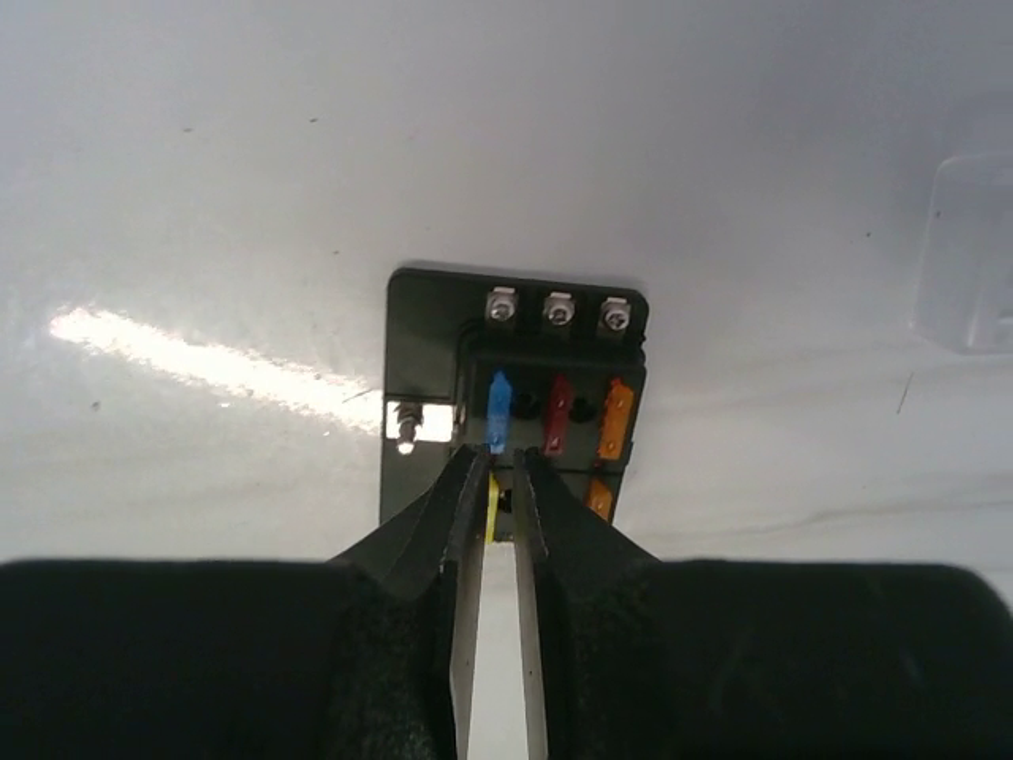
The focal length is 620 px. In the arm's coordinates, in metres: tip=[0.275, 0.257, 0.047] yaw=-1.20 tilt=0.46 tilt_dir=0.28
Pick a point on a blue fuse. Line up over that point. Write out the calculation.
Blue fuse: pixel (497, 420)
Spot straight below the gripper: (487, 437)
Offset right in the image: about 0.003 m
Offset up in the image: about 0.005 m
Image right, in the arm's axes = (cos(yaw), sin(yaw)) = (cos(-1.20), sin(-1.20)) = (0.362, -0.932)
Image up, in the arm's axes = (-sin(yaw), cos(yaw)) = (0.932, 0.362)
Move = offset right * image right + offset up * image up = 0.003 * (0.362, -0.932) + 0.005 * (0.932, 0.362) = (0.006, -0.001) m
New position = tip + move = (0.275, 0.257) + (0.006, -0.001) = (0.281, 0.256) m
Length of the move = sqrt(0.006^2 + (-0.001)^2) = 0.006 m
Lined up to begin with (within 0.02 m)? 0.006 < 0.02, so yes
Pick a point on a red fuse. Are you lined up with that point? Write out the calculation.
Red fuse: pixel (561, 399)
Spot straight below the gripper: (487, 437)
Offset right in the image: about 0.019 m
Offset up in the image: about 0.010 m
Image right, in the arm's axes = (cos(yaw), sin(yaw)) = (cos(-1.20), sin(-1.20)) = (0.362, -0.932)
Image up, in the arm's axes = (-sin(yaw), cos(yaw)) = (0.932, 0.362)
Move = offset right * image right + offset up * image up = 0.019 * (0.362, -0.932) + 0.010 * (0.932, 0.362) = (0.016, -0.014) m
New position = tip + move = (0.275, 0.257) + (0.016, -0.014) = (0.291, 0.243) m
Length of the move = sqrt(0.016^2 + (-0.014)^2) = 0.021 m
Lined up (within 0.02 m)? 0.021 >= 0.02, so no
